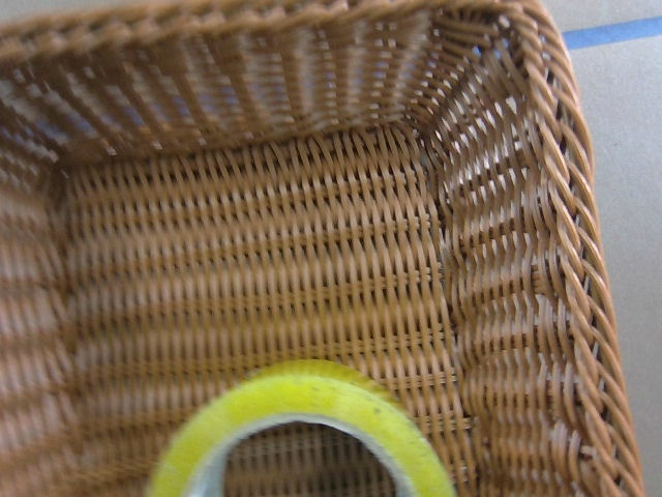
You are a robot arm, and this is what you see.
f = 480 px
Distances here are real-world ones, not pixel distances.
What's the straight distance from the spot at column 502, row 59 over to the spot at column 104, row 216? Roughly is fine.
Answer: The 3D distance between the spot at column 502, row 59 and the spot at column 104, row 216 comes to 19 cm.
camera to the spot at column 502, row 59 distance pls
Roughly is fine.
Answer: The image puts the spot at column 502, row 59 at a depth of 18 cm.
Tell me the distance from the camera to the spot at column 289, row 253. Roughly is fine.
Answer: Along the camera's viewing axis, the spot at column 289, row 253 is 23 cm out.
The spot at column 104, row 216 further away than the spot at column 629, row 413? (Y/N)
Answer: Y
